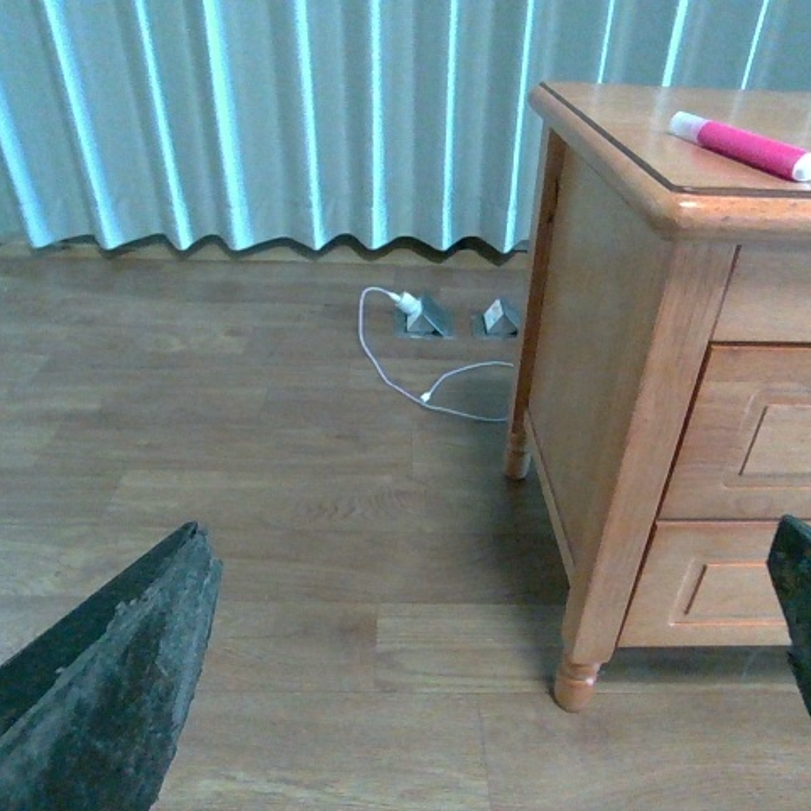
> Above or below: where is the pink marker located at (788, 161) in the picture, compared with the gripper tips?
above
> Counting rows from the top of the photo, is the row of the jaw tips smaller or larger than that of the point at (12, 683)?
smaller
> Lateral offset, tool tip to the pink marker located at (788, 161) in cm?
right 20.3 centimeters
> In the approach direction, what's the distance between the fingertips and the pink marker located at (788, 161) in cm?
32.5 centimeters
